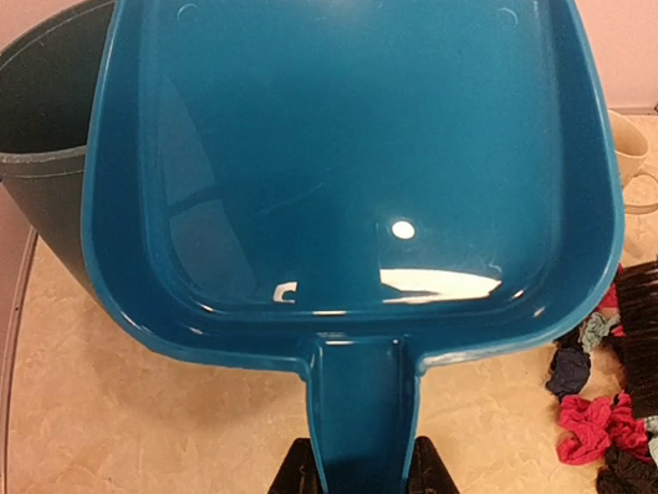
### Estimate how far from the lens point 598,82 is.
8.8 cm

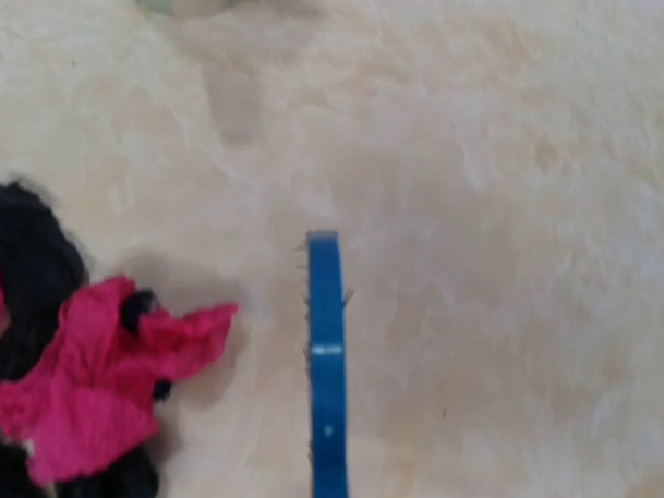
### Estimate how far from the lens point 601,488 is.
27.4 cm

